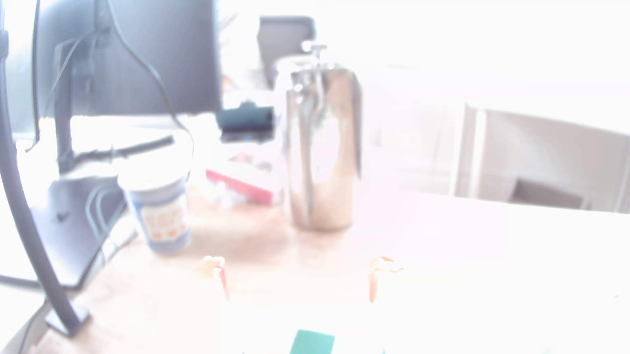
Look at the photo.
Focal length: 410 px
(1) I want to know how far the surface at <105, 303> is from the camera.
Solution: 34.1cm
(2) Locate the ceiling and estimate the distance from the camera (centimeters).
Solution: No ceiling in view, so I can't say.
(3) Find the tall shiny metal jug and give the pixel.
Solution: <322, 150>
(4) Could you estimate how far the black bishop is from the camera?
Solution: No black bishop in view, so I can't say.
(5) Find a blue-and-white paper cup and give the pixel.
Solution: <160, 214>
